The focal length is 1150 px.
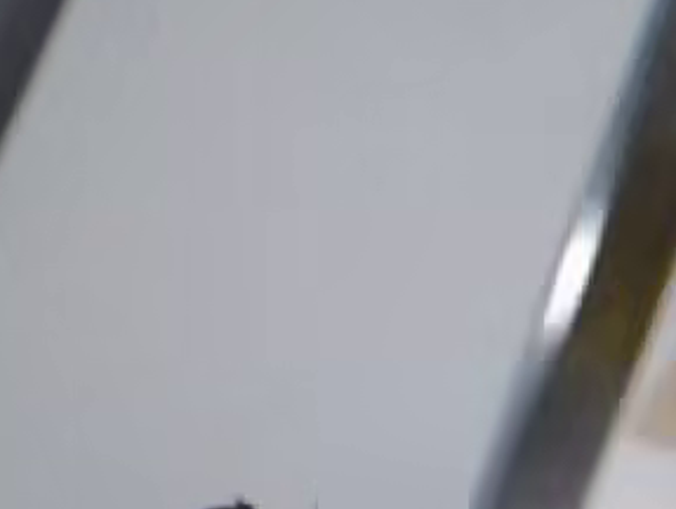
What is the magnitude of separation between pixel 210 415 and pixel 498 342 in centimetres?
10.1

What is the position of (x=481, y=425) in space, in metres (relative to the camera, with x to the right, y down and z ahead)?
(0.040, 0.048, 0.323)

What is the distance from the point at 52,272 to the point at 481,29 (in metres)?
0.174

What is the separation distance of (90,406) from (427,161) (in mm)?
142

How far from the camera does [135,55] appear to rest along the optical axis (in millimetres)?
422

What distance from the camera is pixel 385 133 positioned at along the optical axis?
1.194ft

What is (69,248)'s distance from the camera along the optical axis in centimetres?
41.8

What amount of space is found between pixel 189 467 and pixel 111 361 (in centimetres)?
4.9

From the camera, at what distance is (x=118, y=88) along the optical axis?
0.423 meters

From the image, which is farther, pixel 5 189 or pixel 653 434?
pixel 5 189

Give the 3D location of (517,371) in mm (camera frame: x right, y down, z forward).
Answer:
(50, 33, 322)

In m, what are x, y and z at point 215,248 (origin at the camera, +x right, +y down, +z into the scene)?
(-0.040, -0.002, 0.387)

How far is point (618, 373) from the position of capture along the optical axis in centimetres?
30.8

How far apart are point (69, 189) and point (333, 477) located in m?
0.150

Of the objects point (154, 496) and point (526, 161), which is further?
point (154, 496)

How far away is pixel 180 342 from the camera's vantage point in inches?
15.18

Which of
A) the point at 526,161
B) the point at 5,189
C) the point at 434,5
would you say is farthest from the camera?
the point at 5,189

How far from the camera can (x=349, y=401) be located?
34.8 centimetres

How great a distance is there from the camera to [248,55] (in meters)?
0.398

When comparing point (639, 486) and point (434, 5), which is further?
point (434, 5)

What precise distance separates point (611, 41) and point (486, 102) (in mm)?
41

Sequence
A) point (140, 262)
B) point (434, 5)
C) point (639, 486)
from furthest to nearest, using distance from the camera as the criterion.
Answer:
point (140, 262), point (434, 5), point (639, 486)

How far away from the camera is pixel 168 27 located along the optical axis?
418 mm
